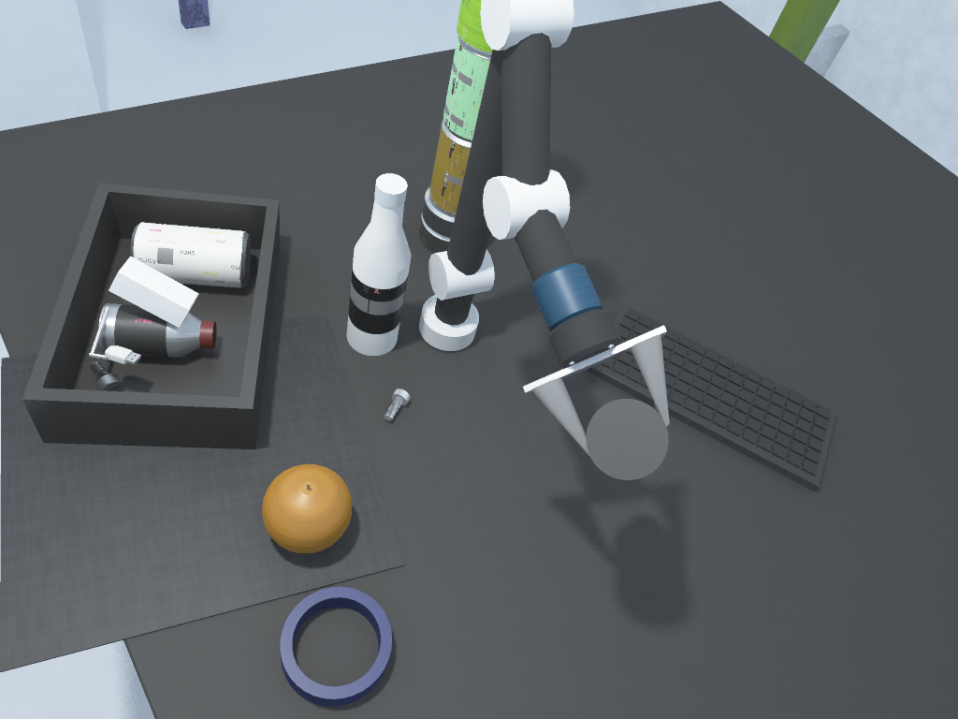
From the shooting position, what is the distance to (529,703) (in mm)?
675

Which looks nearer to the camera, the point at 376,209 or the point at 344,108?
the point at 376,209

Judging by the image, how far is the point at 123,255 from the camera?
35.17 inches

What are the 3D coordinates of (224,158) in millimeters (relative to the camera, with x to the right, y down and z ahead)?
(-352, -278, 1039)

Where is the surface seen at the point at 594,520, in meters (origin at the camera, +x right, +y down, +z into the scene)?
(0.123, 0.172, 0.802)

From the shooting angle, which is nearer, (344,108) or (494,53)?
(494,53)

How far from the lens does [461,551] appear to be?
0.751 metres

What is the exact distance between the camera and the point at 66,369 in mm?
749

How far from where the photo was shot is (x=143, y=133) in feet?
3.409

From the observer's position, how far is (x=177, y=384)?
31.49 inches

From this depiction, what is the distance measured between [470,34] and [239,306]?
0.399 metres

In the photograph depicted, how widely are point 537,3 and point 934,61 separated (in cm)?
225.5

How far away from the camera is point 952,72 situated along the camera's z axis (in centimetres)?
225.4

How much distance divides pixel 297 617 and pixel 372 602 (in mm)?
67

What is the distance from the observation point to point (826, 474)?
2.961ft

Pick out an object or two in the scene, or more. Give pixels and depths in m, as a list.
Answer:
- bottle (380, 272): 0.772 m
- bolt (398, 401): 0.830 m

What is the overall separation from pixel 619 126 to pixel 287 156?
1.852 feet

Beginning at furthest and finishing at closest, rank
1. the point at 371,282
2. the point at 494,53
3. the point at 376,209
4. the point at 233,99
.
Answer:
the point at 233,99, the point at 371,282, the point at 376,209, the point at 494,53
